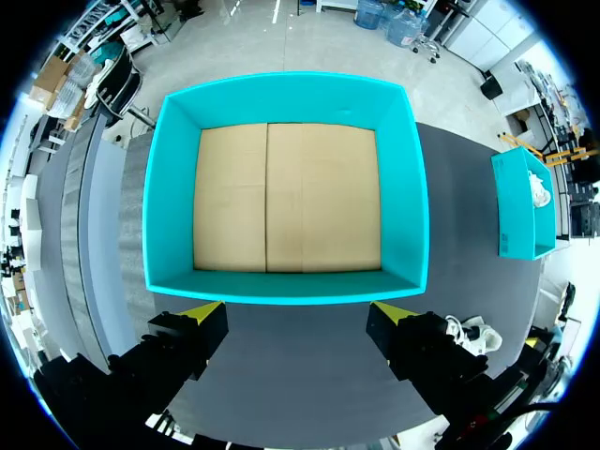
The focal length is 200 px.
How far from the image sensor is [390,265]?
1.002ft

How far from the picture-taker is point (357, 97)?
9.81 inches

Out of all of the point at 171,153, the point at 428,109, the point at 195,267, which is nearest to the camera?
the point at 171,153

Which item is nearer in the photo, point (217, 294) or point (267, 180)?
point (217, 294)

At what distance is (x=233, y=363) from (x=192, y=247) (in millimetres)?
265

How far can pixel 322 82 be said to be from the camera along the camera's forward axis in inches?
8.75

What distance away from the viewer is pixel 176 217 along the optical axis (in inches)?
11.10

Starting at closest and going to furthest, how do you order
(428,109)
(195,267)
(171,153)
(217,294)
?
(217,294) → (171,153) → (195,267) → (428,109)

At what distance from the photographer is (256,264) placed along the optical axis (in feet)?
1.103

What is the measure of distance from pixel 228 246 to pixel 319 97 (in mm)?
295

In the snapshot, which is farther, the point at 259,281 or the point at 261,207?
the point at 261,207

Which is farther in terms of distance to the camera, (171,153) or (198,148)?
(198,148)

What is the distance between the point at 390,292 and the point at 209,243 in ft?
1.001

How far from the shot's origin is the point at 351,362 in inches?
13.61

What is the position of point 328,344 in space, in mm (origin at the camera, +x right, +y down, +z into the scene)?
(60, 228, 345)

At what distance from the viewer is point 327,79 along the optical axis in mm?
216

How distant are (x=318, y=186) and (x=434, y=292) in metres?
0.341

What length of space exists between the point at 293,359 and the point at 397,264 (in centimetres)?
27.6

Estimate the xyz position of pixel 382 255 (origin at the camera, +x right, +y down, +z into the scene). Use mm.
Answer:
(152, 46, 334)

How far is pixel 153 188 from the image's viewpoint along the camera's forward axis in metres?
0.217

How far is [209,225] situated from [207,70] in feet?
5.250

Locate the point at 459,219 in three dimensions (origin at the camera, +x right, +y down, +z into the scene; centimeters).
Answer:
(37.4, -2.4, 34.9)

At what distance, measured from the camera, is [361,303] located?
346 millimetres
